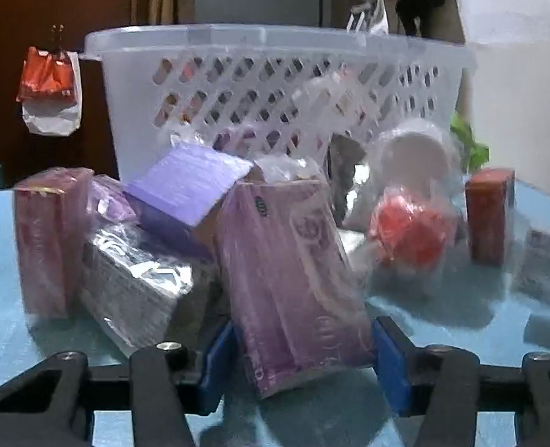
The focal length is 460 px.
Relative to the camera, the tilted box @ (x=297, y=284) sits at a depth of 13.5 cm.
The camera sees the white basket @ (x=279, y=82) at a depth of 27.6 cm.
The camera's distance to the spot at (x=54, y=150) comes out to 219.0 cm.
From the lens, the spot at (x=104, y=165) is about 226.6 cm away.
The spot at (x=153, y=181) has a depth from the camera of 19.1 cm.
Relative to the camera, the spot at (x=62, y=313) sits at a depth of 17.8 cm.
Of the spot at (x=233, y=95) and the spot at (x=301, y=438), nearest the camera position is the spot at (x=301, y=438).
